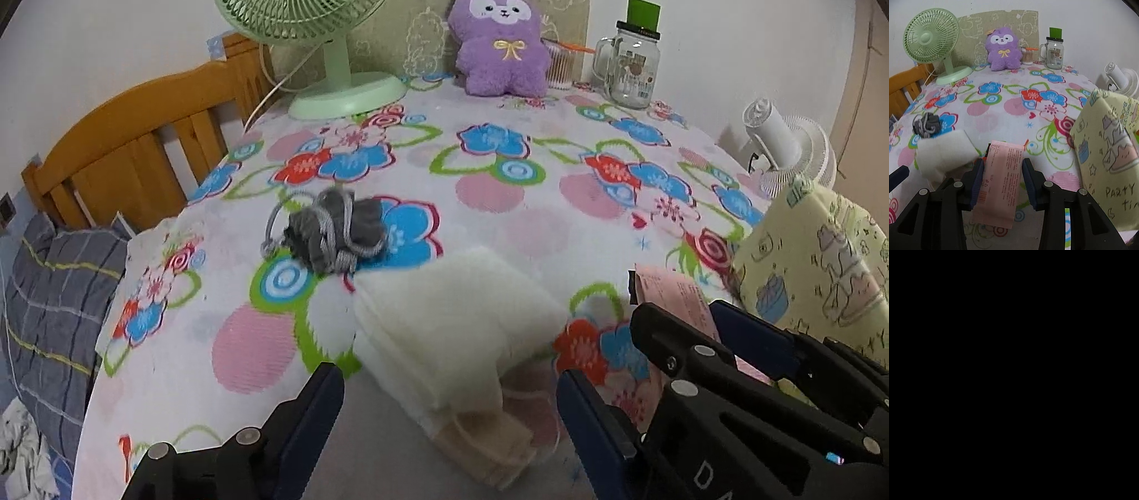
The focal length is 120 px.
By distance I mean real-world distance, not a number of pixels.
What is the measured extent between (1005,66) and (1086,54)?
51.1 centimetres

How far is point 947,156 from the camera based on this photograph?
13.5 centimetres

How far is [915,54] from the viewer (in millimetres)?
242

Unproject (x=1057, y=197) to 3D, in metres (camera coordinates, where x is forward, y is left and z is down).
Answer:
(0.062, -0.029, 0.045)

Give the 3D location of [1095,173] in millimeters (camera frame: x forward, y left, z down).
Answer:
(100, -93, 51)

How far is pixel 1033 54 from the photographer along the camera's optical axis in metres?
0.45

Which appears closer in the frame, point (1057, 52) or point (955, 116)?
point (955, 116)

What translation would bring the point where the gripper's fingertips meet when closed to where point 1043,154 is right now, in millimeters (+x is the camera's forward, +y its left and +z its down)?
(45, -56, 0)

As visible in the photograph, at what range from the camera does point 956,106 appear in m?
0.27

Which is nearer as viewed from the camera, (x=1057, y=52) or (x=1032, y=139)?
(x=1032, y=139)

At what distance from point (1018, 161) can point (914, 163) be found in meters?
0.20

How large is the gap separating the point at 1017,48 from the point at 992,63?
125 millimetres

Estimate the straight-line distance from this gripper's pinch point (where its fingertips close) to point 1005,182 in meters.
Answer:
0.03

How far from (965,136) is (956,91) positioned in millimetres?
227

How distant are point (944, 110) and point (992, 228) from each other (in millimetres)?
273

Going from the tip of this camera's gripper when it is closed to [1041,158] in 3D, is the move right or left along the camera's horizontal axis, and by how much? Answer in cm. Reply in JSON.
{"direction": "right", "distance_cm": 5.2}

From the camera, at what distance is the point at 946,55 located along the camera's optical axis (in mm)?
316

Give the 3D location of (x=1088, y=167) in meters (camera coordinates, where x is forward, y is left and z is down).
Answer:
(0.119, -0.093, 0.050)

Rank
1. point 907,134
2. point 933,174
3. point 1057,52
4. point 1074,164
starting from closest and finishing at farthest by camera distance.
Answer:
point 933,174 < point 1074,164 < point 907,134 < point 1057,52

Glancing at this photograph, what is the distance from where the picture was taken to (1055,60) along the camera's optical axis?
416 mm

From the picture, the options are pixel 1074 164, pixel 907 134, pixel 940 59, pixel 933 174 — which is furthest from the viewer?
pixel 940 59

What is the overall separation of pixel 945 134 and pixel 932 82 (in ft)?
1.46

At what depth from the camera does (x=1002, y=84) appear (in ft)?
1.12

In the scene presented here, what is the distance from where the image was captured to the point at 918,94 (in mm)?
530

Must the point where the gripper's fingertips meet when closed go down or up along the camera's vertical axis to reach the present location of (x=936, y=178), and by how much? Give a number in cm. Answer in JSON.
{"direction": "down", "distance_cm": 2.3}

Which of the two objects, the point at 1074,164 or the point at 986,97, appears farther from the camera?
the point at 986,97

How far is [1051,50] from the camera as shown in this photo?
1.294 feet
